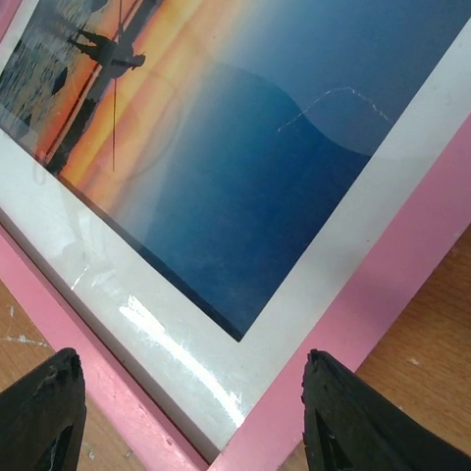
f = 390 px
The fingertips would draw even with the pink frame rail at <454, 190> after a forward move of 61 millimeters.
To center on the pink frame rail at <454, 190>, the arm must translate right.
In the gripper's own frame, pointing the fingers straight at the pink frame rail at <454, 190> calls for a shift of 94 millimeters right and 23 millimeters up.
